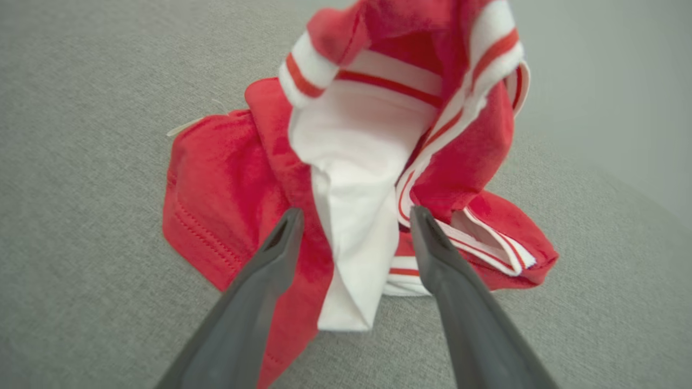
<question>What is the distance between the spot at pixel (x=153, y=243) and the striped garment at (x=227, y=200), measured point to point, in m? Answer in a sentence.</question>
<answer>The distance from the spot at pixel (x=153, y=243) to the striped garment at (x=227, y=200) is 0.049 m.</answer>
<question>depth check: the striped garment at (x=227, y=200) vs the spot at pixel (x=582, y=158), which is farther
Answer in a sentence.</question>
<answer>As for the striped garment at (x=227, y=200) and the spot at pixel (x=582, y=158), the farther away is the spot at pixel (x=582, y=158).</answer>
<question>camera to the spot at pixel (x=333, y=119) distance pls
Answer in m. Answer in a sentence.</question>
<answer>From where the picture was taken, the spot at pixel (x=333, y=119) is about 0.093 m away.</answer>
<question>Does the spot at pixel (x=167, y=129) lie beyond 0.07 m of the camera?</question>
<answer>Yep</answer>
